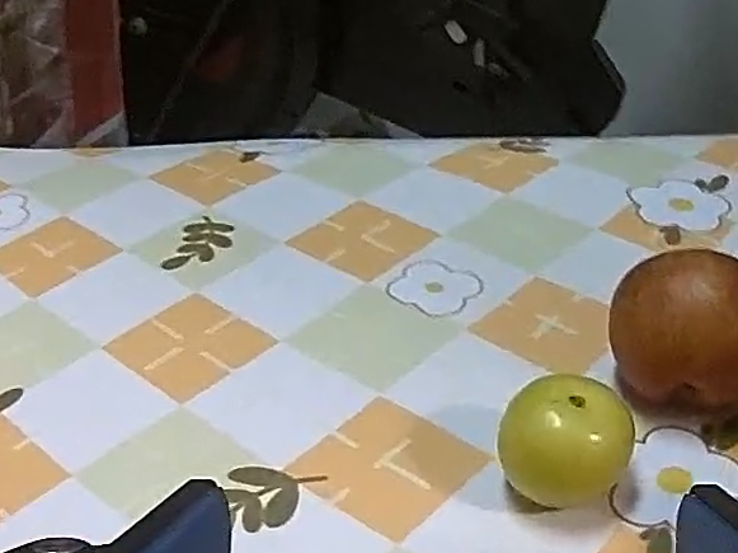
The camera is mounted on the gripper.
Scanning sideways across the image, starting from which edge, right or left, would the green apple turn up later? left
For the green apple to be kept by the crop, which half of the frame should be trimmed off, right or left? left
